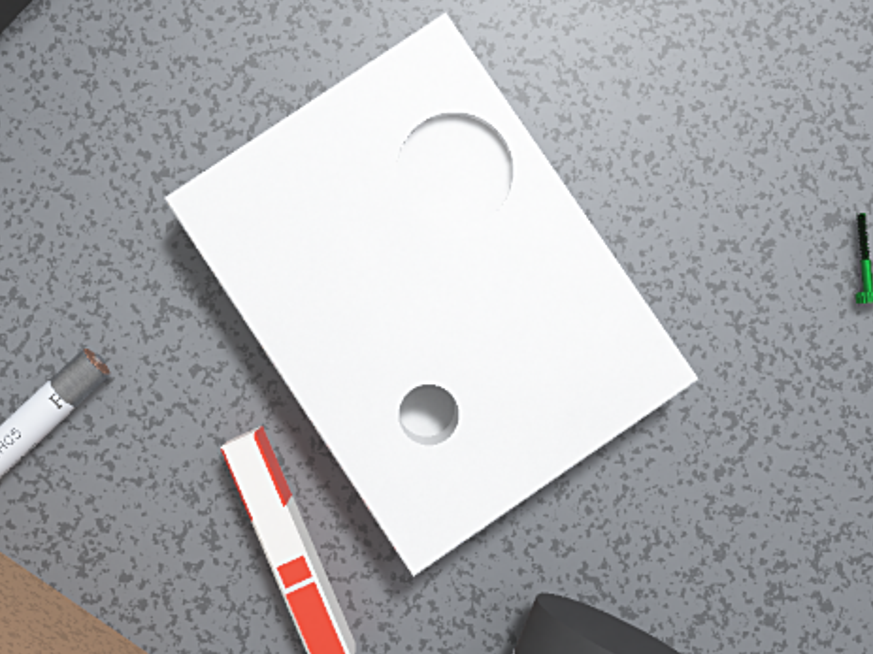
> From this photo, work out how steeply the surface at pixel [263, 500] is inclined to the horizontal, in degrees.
0°
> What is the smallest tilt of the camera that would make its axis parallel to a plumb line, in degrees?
3°
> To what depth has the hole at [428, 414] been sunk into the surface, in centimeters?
2.0 centimeters
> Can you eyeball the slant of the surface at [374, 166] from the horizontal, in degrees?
0°
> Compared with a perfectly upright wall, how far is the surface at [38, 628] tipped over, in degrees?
0°
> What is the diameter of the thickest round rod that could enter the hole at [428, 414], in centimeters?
1.6 centimeters
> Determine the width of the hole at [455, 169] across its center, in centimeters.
3.1 centimeters
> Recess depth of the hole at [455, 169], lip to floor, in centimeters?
0.5 centimeters
